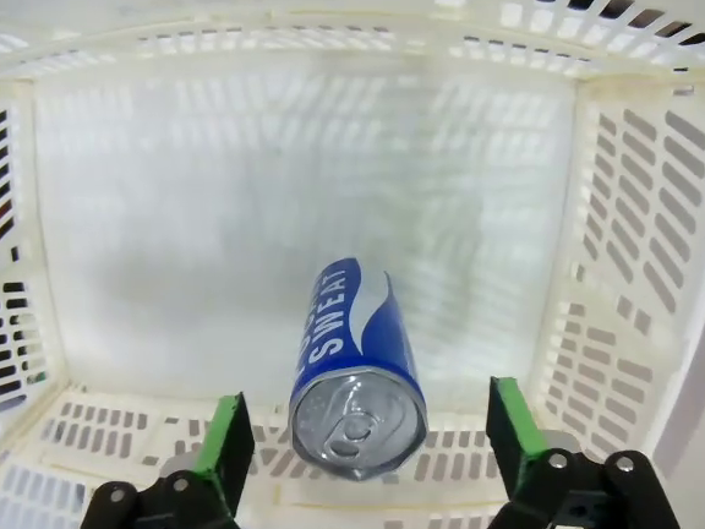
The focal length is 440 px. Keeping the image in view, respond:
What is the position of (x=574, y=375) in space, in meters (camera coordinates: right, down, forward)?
(0.134, 0.066, 0.240)

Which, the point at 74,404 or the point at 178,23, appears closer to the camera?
the point at 178,23

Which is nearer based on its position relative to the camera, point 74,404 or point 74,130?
point 74,130

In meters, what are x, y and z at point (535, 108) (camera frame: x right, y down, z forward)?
(0.109, -0.093, 0.239)

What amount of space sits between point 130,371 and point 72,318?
0.059 meters

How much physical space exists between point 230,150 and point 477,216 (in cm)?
15.2

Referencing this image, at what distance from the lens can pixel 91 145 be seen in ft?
0.801

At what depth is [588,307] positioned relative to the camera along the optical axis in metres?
0.231

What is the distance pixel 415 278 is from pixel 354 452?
5.51 inches

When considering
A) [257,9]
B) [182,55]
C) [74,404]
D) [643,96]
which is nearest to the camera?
[257,9]

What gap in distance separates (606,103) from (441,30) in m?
0.111

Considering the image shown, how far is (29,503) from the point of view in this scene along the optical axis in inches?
7.12

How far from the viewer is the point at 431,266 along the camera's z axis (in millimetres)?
271

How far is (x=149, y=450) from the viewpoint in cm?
24.8

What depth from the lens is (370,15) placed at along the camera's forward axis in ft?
0.489

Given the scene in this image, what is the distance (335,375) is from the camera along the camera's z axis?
14.6cm

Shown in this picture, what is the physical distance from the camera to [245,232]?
264 mm

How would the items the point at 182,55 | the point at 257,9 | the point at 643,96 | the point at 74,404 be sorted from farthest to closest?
the point at 74,404, the point at 182,55, the point at 643,96, the point at 257,9

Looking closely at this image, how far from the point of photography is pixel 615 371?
195 millimetres

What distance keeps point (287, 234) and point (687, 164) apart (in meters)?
0.217

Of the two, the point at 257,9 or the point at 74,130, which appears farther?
the point at 74,130

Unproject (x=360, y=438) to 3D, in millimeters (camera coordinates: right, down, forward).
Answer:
(3, 63, 152)

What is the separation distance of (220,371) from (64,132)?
7.75 inches
